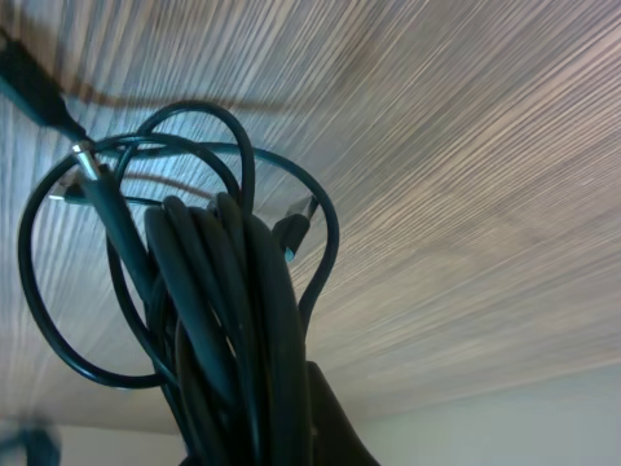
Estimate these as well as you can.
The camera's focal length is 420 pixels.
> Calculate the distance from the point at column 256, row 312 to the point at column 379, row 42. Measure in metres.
0.100m.
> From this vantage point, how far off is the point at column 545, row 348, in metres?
0.400m.
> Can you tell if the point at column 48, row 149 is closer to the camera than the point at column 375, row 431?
Yep.
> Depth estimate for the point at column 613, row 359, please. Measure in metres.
0.428m.
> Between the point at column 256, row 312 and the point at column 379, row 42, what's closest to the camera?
The point at column 256, row 312.
